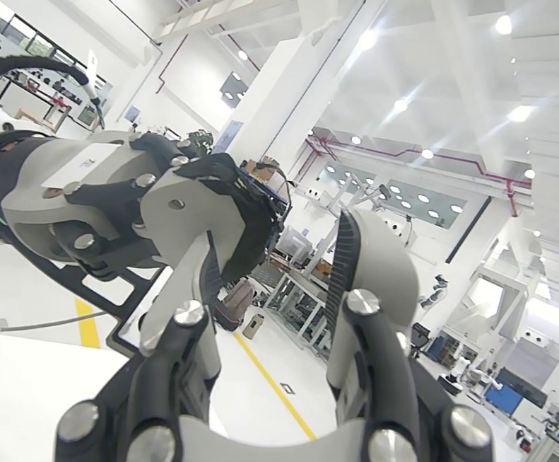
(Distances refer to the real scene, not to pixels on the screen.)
Pixel 66,37 lies at a distance from pixel 7,231 of about 27.9 ft.
The real-world distance between pixel 499,402 and pixel 432,234 is approximately 12.3 ft.
Straight-line distance, pixel 230,8 to pixel 314,64: 7.7 ft.
From the viewpoint of this photo, pixel 432,234 is 23.7 ft away.
Measured from the camera, pixel 66,37 is 21.0 ft away.
The depth of pixel 471,324 exceeds that of pixel 7,231 by 21.9 ft.
The scene depth at pixel 499,402 is 21.9 ft.
The estimated depth of pixel 314,64 from the camera is 17.5 ft.
